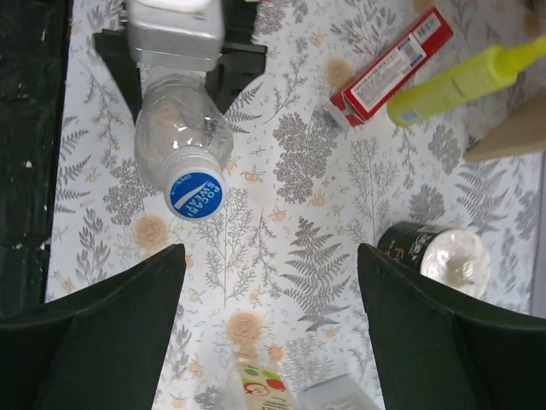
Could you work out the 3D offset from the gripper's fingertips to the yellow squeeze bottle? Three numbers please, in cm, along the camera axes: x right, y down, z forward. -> (21.0, -15.1, 17.0)
